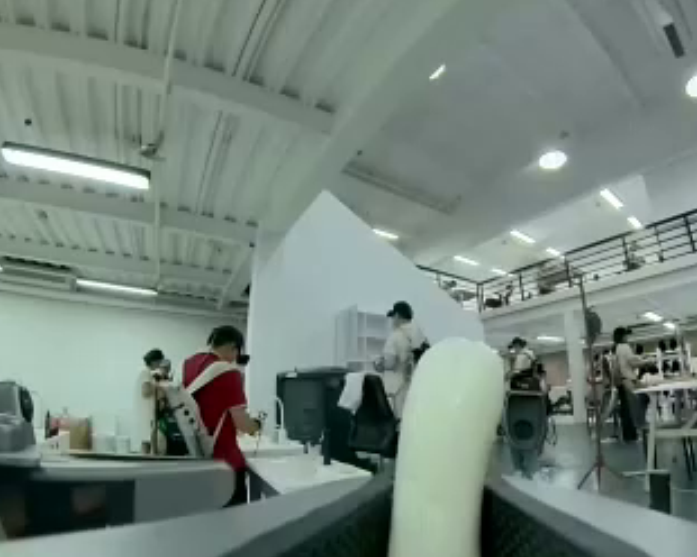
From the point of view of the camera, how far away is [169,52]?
61.75 inches

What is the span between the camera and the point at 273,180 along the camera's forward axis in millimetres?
2977

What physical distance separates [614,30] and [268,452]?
6.250 m

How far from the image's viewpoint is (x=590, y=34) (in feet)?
11.451

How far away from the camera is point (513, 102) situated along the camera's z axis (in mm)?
4997

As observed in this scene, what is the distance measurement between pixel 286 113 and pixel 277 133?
0.398 meters

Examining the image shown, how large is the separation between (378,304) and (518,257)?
5554mm

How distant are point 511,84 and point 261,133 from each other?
4.400 metres

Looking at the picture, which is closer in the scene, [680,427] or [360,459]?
[680,427]

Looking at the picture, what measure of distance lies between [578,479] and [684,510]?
1065 millimetres

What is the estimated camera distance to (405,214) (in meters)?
8.677

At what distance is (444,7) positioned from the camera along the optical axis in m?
1.248

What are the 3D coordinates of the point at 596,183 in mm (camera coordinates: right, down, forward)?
(4693, -1998, 5375)

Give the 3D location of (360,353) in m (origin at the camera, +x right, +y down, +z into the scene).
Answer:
(0.133, 0.912, 4.090)

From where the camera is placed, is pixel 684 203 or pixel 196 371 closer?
pixel 196 371

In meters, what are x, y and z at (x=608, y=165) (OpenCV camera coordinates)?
(4.784, -2.321, 5.127)

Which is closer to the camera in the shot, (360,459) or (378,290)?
(360,459)

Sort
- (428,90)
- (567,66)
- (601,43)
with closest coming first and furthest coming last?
(601,43) → (567,66) → (428,90)

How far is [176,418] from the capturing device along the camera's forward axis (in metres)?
1.568

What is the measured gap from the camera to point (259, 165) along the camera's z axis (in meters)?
2.789

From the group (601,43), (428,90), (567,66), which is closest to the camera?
(601,43)

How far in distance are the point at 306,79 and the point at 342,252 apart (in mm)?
2678

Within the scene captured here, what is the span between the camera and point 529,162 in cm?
628.9
